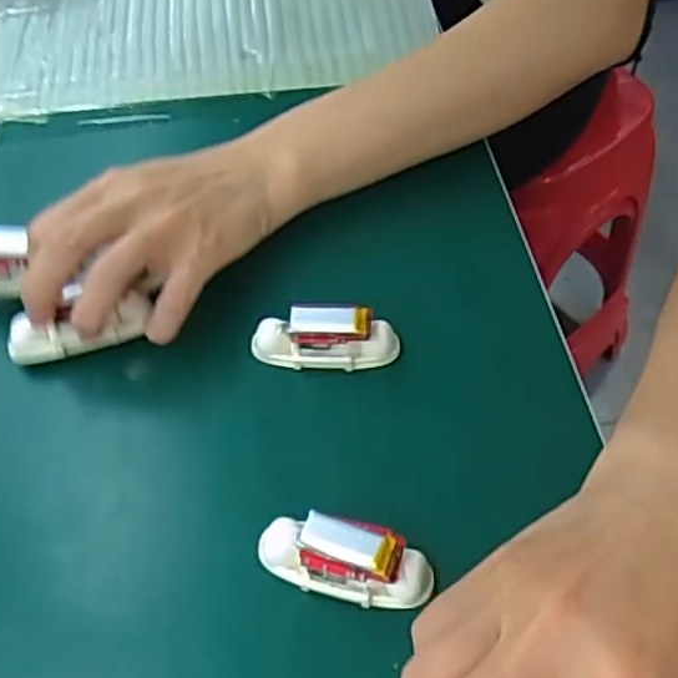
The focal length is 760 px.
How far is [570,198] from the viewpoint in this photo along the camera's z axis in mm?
845

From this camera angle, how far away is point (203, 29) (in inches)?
19.29

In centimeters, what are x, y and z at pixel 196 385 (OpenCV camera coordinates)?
(-6.6, 2.1, 35.9)

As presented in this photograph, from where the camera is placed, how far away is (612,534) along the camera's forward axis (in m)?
0.235

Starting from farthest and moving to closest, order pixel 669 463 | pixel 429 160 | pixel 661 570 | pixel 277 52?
pixel 277 52 → pixel 429 160 → pixel 669 463 → pixel 661 570

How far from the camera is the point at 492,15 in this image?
374 millimetres

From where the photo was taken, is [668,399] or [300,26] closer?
[668,399]

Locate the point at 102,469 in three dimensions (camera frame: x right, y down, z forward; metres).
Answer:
(-0.101, 0.055, 0.334)

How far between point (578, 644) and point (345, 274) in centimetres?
21.6

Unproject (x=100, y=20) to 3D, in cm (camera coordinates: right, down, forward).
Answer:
(-16.0, -21.4, 50.6)

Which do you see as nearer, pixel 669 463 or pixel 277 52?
pixel 669 463

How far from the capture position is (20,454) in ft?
1.108

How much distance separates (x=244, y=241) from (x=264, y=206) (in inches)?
0.75

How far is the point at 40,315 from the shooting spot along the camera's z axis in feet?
1.077

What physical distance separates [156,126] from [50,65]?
0.099m

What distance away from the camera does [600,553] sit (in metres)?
0.230

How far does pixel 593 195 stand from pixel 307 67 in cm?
51.6

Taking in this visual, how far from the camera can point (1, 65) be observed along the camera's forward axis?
1.601ft

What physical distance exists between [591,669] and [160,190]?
0.821 ft

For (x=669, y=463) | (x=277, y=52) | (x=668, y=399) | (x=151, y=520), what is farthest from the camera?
(x=277, y=52)

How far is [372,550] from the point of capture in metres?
0.268

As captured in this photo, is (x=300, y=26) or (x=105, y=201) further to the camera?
(x=300, y=26)

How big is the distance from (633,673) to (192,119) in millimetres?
371
